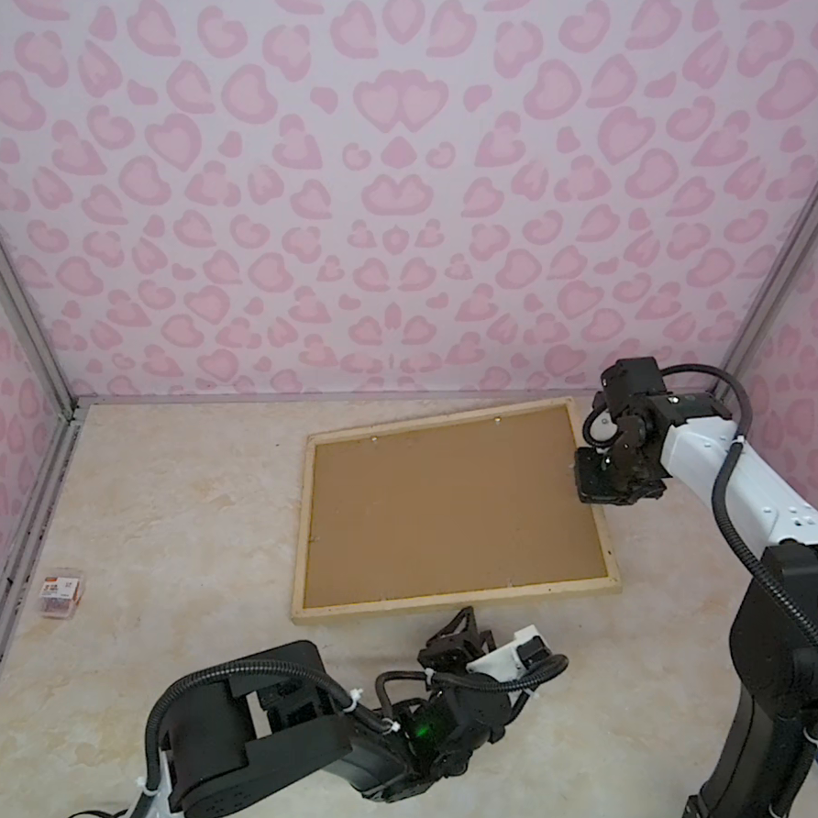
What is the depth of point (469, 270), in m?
1.079
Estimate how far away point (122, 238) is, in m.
1.024
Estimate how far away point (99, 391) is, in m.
1.253
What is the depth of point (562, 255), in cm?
105.8
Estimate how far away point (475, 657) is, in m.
0.784
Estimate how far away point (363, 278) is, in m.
1.081
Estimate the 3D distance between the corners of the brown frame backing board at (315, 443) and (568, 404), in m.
0.408
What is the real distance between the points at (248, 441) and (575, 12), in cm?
76.1
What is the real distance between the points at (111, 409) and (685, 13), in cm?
102.6
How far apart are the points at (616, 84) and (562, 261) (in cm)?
25.5
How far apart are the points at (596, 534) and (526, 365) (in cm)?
40.4
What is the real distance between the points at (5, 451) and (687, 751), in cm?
106.6
